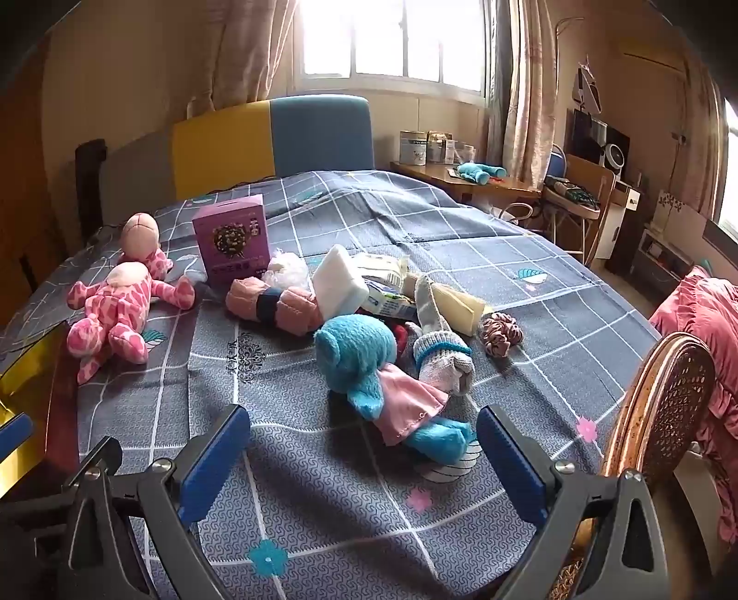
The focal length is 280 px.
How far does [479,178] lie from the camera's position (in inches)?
33.78

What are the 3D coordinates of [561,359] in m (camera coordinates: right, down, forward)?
(0.237, 0.045, 0.276)

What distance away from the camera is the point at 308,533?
5.93 inches

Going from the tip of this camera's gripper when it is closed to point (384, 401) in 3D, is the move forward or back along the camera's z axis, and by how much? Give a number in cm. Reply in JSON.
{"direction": "forward", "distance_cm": 6.6}

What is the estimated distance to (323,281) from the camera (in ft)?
1.025

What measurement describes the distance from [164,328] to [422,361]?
0.329 meters

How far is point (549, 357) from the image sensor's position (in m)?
0.280

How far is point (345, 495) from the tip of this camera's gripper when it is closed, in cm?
8.4

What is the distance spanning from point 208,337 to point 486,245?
1.672ft

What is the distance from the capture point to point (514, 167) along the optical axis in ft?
4.008

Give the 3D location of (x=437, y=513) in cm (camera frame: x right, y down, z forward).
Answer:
(5.3, 13.6, 16.3)

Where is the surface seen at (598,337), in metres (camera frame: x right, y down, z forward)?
(0.344, 0.022, 0.306)

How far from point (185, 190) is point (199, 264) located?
59.6 cm

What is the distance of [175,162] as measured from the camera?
2.395ft

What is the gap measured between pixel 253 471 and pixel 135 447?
0.129m

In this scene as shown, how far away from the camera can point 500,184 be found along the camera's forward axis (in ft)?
3.027

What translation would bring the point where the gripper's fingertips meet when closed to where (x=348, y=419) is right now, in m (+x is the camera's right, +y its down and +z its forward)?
(-0.014, 0.047, 0.102)

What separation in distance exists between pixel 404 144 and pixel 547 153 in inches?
35.87

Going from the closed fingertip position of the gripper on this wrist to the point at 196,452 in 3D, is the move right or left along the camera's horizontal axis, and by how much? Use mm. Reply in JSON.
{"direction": "left", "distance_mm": 55}

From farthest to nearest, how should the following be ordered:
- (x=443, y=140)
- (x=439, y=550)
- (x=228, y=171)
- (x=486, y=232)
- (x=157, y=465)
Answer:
(x=443, y=140), (x=228, y=171), (x=486, y=232), (x=439, y=550), (x=157, y=465)

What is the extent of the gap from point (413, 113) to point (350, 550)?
1566 mm

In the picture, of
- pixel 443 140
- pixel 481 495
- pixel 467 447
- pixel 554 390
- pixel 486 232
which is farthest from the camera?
pixel 443 140

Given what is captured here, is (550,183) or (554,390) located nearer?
(554,390)

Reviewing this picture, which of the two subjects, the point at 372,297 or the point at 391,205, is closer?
the point at 372,297

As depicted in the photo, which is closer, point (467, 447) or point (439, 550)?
point (439, 550)

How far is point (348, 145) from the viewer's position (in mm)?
896

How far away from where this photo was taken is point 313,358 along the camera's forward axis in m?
0.288
